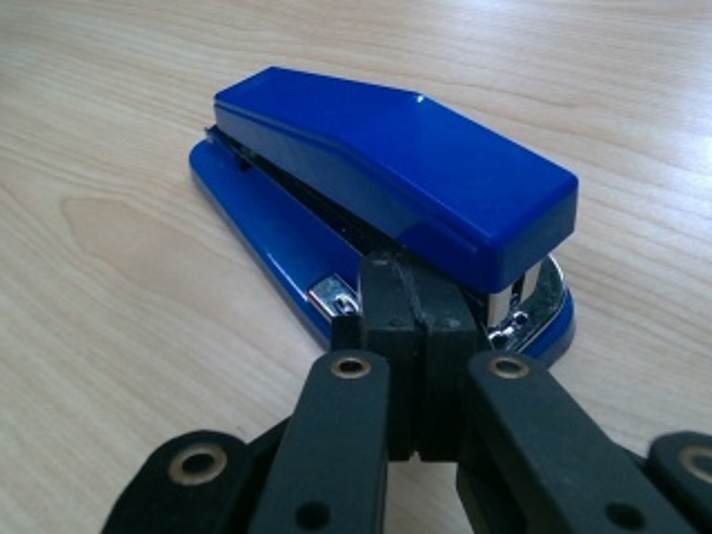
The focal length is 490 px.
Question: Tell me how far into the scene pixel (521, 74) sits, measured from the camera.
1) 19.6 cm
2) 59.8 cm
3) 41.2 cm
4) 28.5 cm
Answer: 1) 19.6 cm

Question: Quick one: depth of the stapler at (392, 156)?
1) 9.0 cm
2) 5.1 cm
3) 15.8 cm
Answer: 1) 9.0 cm

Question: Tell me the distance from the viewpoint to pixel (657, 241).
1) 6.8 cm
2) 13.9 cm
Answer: 2) 13.9 cm

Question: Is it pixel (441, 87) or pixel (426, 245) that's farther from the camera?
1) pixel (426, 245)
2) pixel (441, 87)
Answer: 2) pixel (441, 87)

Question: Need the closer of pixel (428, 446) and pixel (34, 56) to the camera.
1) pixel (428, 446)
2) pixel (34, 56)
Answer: 1) pixel (428, 446)

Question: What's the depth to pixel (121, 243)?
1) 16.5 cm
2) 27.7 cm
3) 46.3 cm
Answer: 1) 16.5 cm

